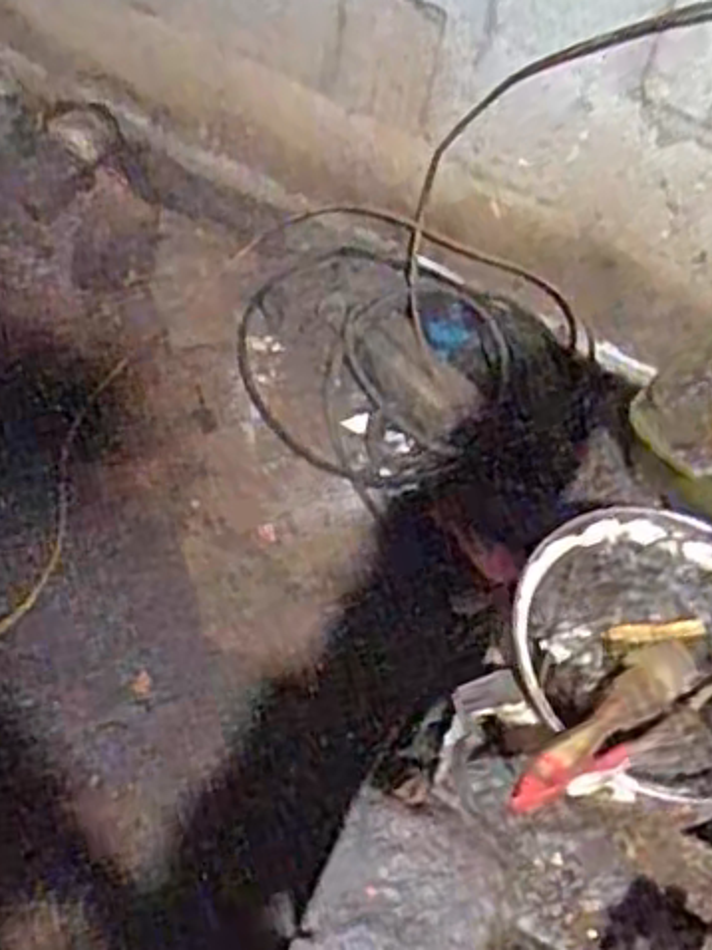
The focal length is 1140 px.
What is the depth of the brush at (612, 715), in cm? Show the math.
Edges: (686, 642), (527, 812)
Actual size across the line of sight ≈ 12.6 cm
Size in pixels = √((686 − 527)² + (812 − 642)²) = 233 px
Distance = focal length × actual size ÷ size in pixels = 1140 × 12.6 ÷ 233 = 61.6 cm
